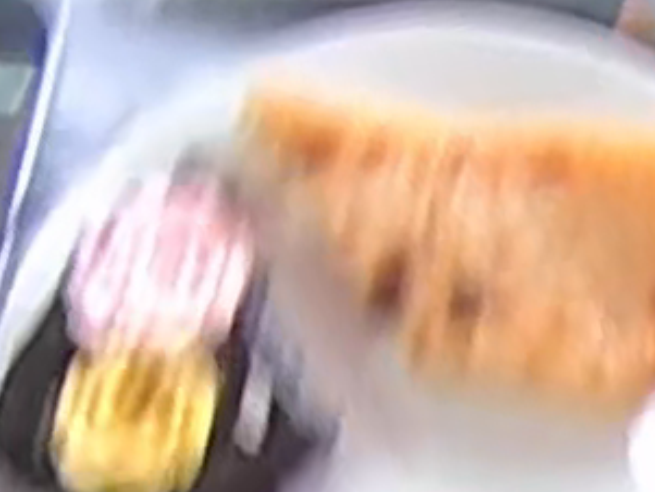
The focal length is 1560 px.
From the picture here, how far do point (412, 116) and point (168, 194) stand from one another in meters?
0.086

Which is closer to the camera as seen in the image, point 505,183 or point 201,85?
point 505,183

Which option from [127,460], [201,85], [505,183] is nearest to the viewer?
[127,460]

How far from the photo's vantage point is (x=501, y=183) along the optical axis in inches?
18.92

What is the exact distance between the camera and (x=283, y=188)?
49.9 centimetres

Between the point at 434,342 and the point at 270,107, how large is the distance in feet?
0.344

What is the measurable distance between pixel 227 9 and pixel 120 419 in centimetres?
19.5

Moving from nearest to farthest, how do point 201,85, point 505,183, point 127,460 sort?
1. point 127,460
2. point 505,183
3. point 201,85

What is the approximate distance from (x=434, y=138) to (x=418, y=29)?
0.162 ft

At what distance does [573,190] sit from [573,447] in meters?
0.081

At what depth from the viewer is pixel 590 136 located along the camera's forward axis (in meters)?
0.486

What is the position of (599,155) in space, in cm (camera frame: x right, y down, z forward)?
(8.5, -2.8, 48.2)

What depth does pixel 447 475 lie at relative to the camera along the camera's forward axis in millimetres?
449

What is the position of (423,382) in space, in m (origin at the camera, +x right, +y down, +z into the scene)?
(0.028, 0.040, 0.463)

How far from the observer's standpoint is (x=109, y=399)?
17.00 inches

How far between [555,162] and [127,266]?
0.445 feet

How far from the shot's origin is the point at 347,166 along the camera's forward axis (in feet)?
1.624

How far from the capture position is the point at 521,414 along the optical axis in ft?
1.481

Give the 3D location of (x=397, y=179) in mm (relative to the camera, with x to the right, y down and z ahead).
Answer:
(22, -21, 487)

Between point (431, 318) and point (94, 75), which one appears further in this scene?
point (94, 75)

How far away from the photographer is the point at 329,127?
1.656 ft

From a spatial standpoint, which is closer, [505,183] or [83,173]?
[505,183]

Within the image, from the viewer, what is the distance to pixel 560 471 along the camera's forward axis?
0.442 meters
